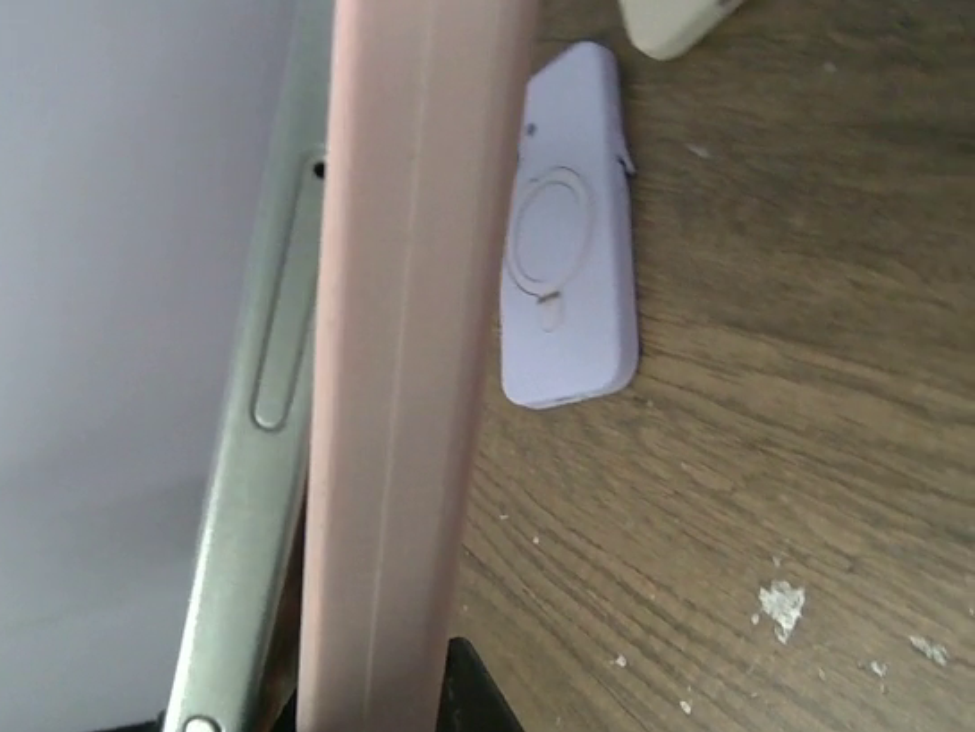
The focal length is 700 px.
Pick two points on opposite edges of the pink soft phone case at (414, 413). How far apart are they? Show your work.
Actual span ≈ 1.1 cm
Endpoints: (314, 405), (476, 419)
Apparent span = √((476 - 314)² + (419 - 405)²) = 163 px
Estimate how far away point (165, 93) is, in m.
0.58
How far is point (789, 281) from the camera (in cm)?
22.9
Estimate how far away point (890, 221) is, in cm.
20.3
